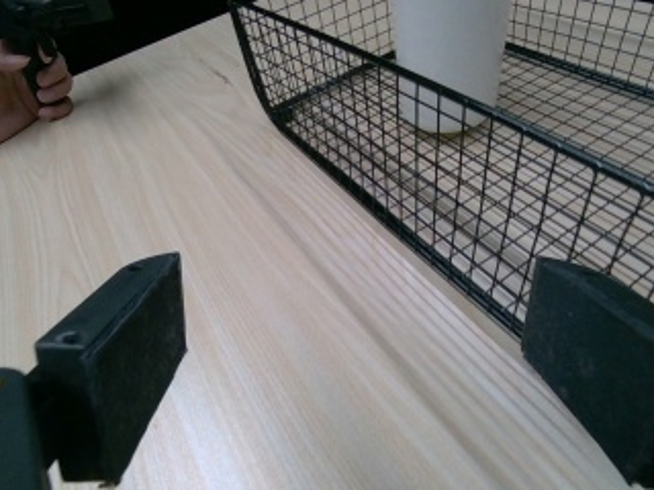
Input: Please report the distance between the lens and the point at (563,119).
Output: Approximately 311 millimeters.
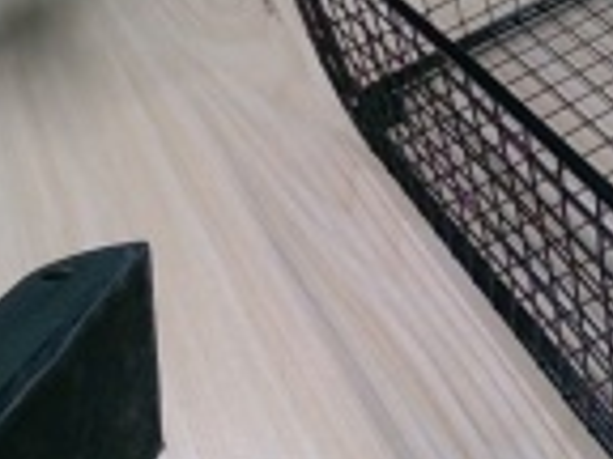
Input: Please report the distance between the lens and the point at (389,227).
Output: Approximately 323 millimeters.
